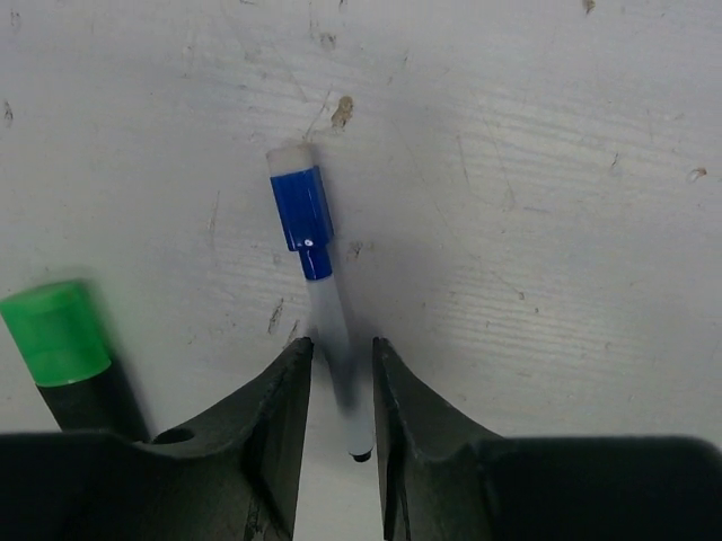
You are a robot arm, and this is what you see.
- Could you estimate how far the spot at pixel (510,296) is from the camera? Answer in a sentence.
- In this image, the depth of the spot at pixel (510,296) is roughly 6 in.
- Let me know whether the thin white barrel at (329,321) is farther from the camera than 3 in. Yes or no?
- yes
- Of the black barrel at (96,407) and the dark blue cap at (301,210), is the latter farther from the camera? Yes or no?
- no
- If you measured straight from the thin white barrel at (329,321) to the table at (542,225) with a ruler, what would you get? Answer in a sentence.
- The actual distance between the thin white barrel at (329,321) and the table at (542,225) is close to 3 in.
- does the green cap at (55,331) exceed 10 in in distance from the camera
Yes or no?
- no
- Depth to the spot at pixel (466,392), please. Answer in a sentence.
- The spot at pixel (466,392) is at a depth of 6 in.
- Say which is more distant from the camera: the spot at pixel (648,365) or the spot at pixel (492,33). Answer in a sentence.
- Of the spot at pixel (648,365) and the spot at pixel (492,33), the more distant from the viewpoint is the spot at pixel (648,365).
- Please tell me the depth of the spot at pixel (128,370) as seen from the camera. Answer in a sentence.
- From where the picture was taken, the spot at pixel (128,370) is about 6 in away.
